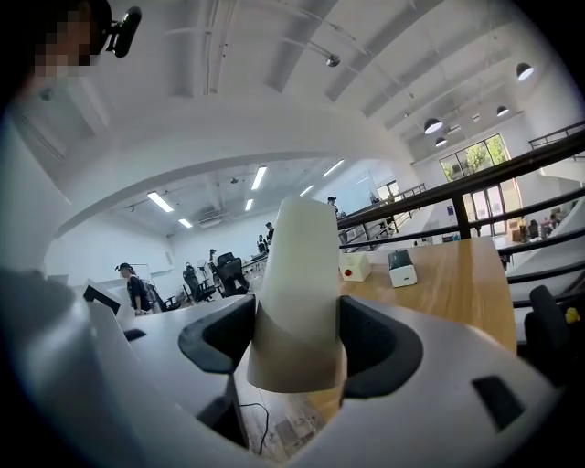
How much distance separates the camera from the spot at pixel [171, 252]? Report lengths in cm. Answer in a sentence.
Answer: From where the picture was taken, the spot at pixel [171, 252] is about 458.8 cm away.
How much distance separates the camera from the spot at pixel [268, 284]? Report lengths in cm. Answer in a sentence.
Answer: From where the picture was taken, the spot at pixel [268, 284] is about 9.3 cm away.
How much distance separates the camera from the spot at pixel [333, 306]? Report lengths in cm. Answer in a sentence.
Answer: From where the picture was taken, the spot at pixel [333, 306] is about 8.8 cm away.
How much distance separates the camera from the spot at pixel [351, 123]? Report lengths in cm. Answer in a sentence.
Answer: From where the picture was taken, the spot at pixel [351, 123] is about 275.8 cm away.
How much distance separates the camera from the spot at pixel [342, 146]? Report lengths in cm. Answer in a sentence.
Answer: From where the picture was taken, the spot at pixel [342, 146] is about 240.8 cm away.
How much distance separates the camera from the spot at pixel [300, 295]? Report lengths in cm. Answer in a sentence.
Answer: From where the picture was taken, the spot at pixel [300, 295] is about 8.7 cm away.
